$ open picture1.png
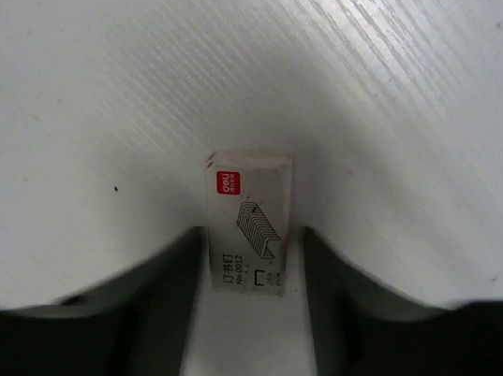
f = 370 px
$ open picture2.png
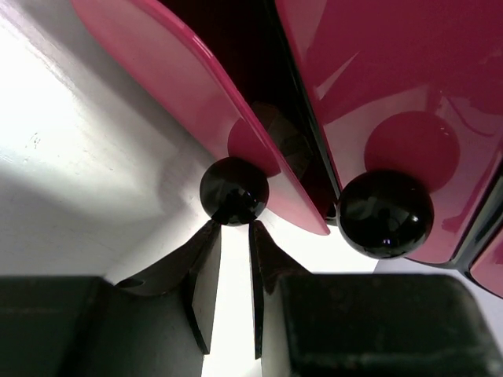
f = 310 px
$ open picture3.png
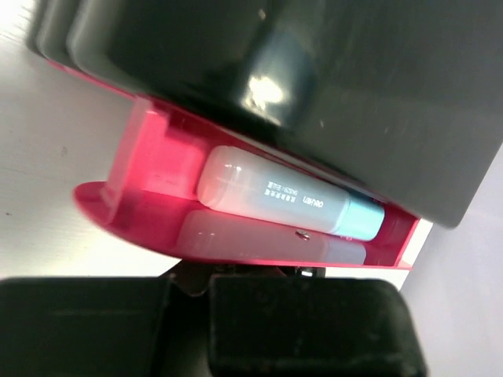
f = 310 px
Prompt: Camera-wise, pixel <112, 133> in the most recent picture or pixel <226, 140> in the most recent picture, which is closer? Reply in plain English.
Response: Pixel <226, 140> in the most recent picture, by the look of it.

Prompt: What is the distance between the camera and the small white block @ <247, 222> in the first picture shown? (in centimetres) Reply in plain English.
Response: That's 13.2 centimetres.

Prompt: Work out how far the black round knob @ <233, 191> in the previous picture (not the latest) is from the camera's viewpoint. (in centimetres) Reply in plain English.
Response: The depth is 13.2 centimetres.

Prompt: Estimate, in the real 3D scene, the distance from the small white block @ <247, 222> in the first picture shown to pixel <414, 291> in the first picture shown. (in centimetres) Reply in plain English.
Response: About 7.9 centimetres, straight-line.

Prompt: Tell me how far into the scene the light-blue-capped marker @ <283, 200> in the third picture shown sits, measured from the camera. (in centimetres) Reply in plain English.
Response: I'd say 11.7 centimetres.

